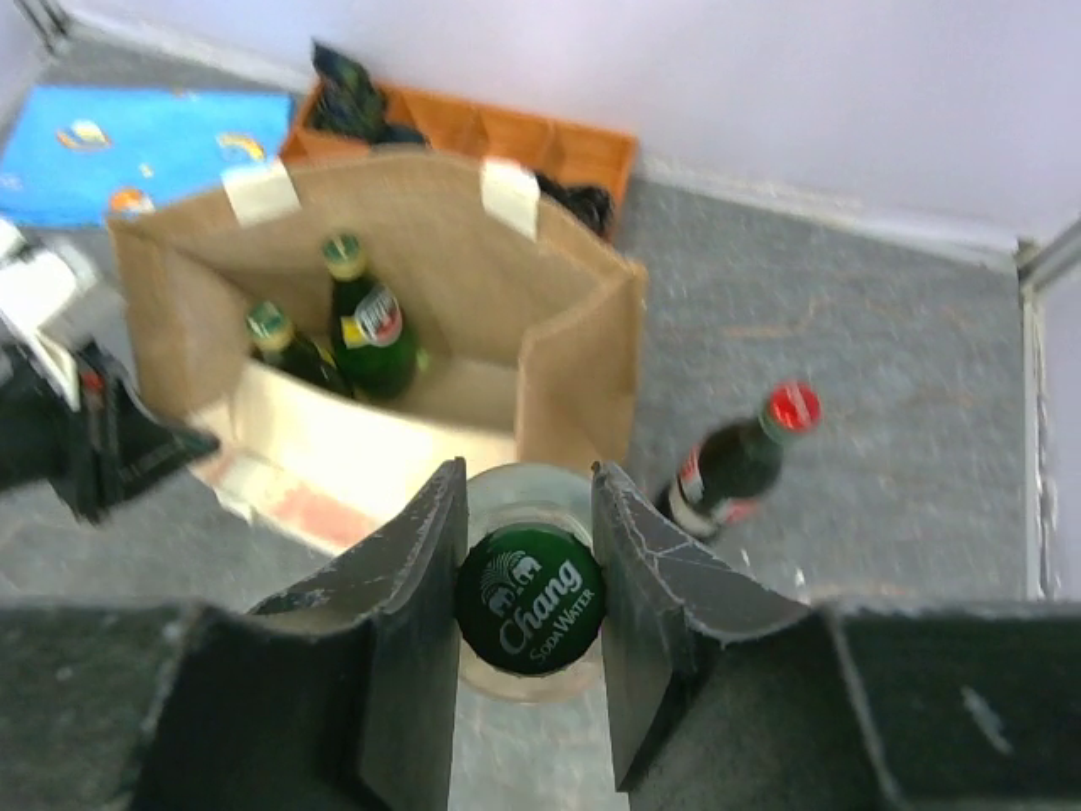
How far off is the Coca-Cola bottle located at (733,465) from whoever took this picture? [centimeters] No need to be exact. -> 40 centimeters
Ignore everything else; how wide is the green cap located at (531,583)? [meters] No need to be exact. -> 0.03 meters
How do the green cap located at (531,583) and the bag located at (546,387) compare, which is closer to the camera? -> The green cap
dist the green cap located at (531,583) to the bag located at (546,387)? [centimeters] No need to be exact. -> 26 centimeters
